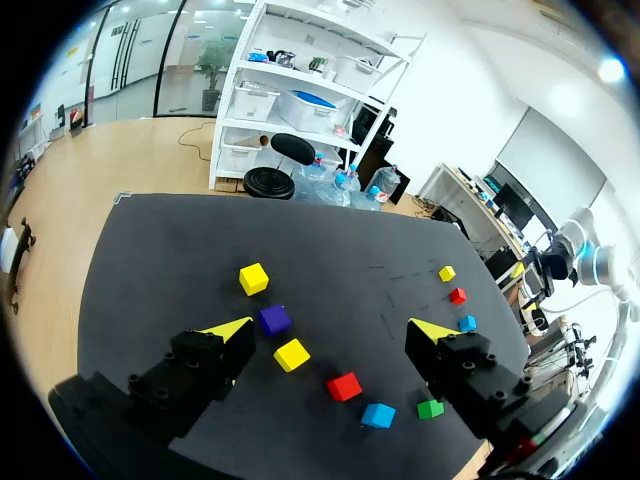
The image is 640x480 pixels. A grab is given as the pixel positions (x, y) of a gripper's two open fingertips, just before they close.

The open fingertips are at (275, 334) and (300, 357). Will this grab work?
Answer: No

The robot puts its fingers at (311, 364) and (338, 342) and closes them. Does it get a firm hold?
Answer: No

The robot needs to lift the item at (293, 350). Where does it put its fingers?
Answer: [[272, 374], [308, 345]]

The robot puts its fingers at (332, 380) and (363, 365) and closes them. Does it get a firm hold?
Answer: No

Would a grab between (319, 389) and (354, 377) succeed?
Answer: Yes

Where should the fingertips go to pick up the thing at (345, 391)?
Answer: [[327, 370], [353, 404]]

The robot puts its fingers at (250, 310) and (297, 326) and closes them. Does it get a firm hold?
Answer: Yes

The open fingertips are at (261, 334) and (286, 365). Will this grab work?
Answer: No

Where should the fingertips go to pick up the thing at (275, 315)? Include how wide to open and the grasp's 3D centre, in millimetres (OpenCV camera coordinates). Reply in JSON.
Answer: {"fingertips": [[247, 313], [297, 329]], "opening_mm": 71, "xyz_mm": [-76, 104, 261]}

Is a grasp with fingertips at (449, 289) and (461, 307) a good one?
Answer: Yes

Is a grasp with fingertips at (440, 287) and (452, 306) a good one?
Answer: No

